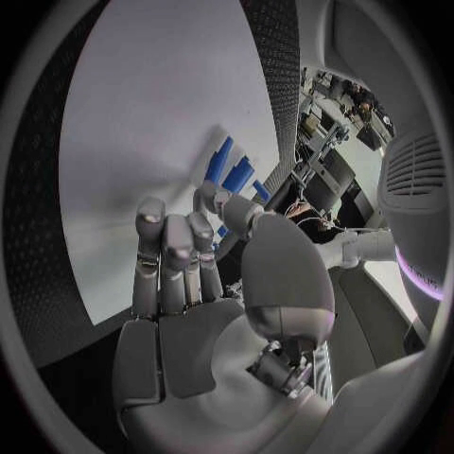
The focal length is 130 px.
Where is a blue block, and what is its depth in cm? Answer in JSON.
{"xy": [240, 174], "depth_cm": 14.5}
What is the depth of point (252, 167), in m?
0.146
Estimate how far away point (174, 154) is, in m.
0.096
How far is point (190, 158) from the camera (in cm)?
11.2
